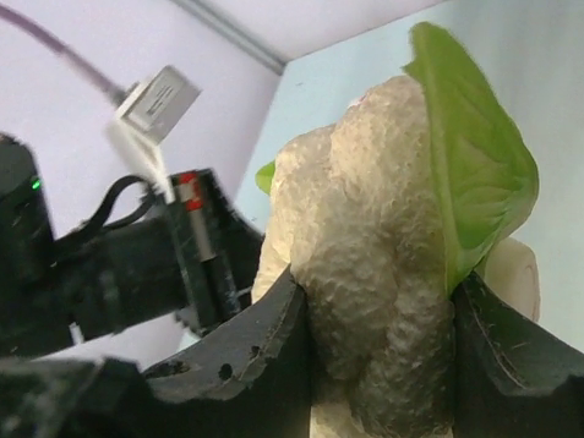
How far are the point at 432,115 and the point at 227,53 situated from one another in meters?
0.94

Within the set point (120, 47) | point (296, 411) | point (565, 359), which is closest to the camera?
point (565, 359)

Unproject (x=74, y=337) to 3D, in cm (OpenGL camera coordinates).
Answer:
(-11.1, -6.1, -29.9)

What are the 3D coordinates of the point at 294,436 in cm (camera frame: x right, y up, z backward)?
(0.1, -3.9, -9.6)

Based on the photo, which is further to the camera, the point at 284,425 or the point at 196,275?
the point at 196,275

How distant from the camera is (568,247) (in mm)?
426

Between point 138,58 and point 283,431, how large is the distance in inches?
35.50

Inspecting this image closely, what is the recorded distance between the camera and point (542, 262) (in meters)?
0.44

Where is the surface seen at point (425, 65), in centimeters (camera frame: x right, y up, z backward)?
(2.7, 3.2, -10.5)

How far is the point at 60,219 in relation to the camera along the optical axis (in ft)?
2.76

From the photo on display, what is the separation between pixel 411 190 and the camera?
0.352 ft

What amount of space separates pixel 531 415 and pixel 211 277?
0.884 ft

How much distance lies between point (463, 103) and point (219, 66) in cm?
92.7

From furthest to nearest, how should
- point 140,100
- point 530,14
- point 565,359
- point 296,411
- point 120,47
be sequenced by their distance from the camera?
point 120,47, point 530,14, point 140,100, point 296,411, point 565,359

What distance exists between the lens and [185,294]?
1.021ft

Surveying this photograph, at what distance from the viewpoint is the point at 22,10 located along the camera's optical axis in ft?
2.67

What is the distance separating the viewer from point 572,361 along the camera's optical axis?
7.0 centimetres

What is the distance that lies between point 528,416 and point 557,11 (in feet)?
1.98

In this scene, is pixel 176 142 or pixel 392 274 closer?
pixel 392 274

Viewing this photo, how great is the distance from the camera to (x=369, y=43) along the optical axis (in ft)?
2.71

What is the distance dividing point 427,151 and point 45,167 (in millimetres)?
820

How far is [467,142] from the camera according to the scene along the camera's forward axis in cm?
10.7

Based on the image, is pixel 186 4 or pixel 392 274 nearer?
pixel 392 274
